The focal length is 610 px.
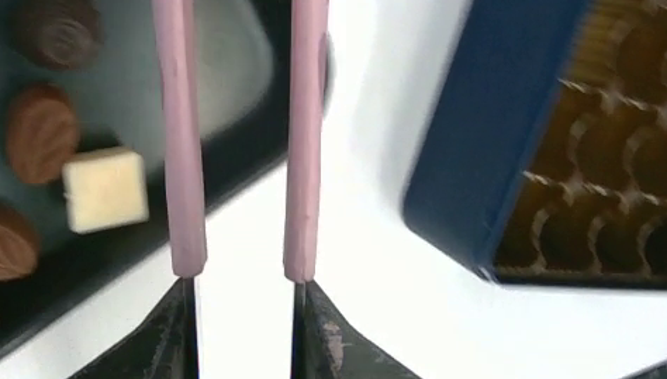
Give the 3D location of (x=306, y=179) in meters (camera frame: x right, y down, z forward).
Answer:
(-0.006, -0.002, 0.117)

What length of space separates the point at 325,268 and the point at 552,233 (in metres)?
0.111

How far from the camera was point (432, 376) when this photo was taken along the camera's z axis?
1.226ft

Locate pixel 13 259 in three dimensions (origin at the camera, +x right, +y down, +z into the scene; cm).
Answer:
(-11.5, 2.5, 20.5)

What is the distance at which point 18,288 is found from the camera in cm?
21.5

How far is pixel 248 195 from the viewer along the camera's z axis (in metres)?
0.264

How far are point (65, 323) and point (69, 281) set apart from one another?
0.035 meters

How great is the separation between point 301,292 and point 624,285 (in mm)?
260

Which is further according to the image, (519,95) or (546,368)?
(546,368)

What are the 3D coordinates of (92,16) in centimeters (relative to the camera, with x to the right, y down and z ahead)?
(-8.1, -5.8, 19.7)

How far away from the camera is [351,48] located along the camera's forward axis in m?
0.263

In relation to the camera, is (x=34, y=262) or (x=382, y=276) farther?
(x=382, y=276)

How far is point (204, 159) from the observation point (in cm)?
24.1

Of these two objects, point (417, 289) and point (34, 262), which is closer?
point (34, 262)

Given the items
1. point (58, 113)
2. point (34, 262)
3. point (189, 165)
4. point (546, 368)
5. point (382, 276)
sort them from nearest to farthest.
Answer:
point (189, 165), point (58, 113), point (34, 262), point (382, 276), point (546, 368)

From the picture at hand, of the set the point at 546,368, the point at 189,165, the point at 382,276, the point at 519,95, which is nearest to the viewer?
the point at 189,165

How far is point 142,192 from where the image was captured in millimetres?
219

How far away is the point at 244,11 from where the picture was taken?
232 millimetres

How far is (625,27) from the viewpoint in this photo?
0.280 metres

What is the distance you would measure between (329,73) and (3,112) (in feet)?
0.429

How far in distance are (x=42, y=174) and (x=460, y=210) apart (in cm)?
17.2

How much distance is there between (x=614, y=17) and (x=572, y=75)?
2.9 cm

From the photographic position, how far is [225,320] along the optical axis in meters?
0.282
